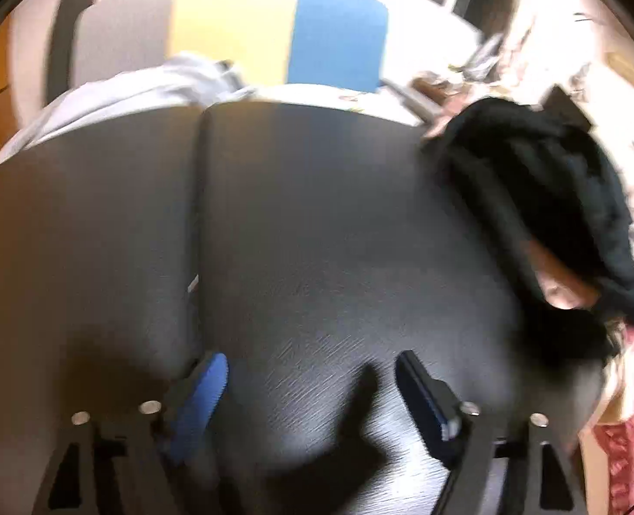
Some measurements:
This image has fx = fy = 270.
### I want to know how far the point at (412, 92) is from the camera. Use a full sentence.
The estimated depth of the point at (412, 92) from the camera is 30.9 inches.

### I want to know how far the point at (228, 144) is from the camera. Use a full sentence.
The estimated depth of the point at (228, 144) from the camera is 10.1 inches.

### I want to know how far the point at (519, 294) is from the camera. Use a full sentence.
The estimated depth of the point at (519, 294) from the camera is 8.2 inches.

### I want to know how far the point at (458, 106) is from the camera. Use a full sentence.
The estimated depth of the point at (458, 106) from the camera is 15.0 inches.

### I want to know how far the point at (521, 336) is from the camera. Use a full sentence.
The estimated depth of the point at (521, 336) from the camera is 6.9 inches.

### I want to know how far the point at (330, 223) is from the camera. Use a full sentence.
The estimated depth of the point at (330, 223) from the camera is 8.1 inches.

